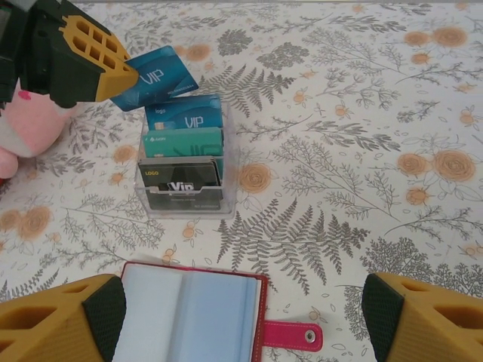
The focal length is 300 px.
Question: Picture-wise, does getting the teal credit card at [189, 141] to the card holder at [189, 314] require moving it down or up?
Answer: Down

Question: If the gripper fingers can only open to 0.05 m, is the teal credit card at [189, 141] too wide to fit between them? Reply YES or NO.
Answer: NO

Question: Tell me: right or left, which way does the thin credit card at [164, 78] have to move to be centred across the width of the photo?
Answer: Right

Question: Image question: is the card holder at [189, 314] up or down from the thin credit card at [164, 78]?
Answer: Down

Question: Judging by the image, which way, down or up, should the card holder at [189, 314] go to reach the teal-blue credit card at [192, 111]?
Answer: Up

